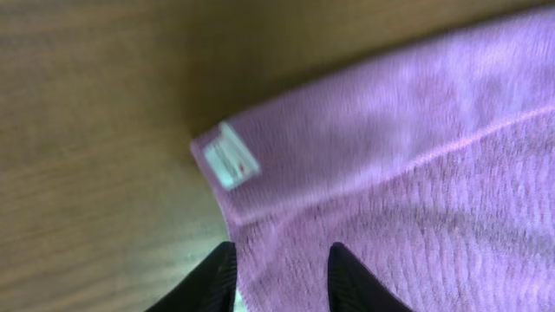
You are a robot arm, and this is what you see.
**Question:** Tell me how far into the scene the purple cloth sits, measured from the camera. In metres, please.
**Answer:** About 0.167 m.

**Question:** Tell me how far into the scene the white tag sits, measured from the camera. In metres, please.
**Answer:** About 0.154 m.

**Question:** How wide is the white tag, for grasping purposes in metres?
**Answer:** About 0.022 m.

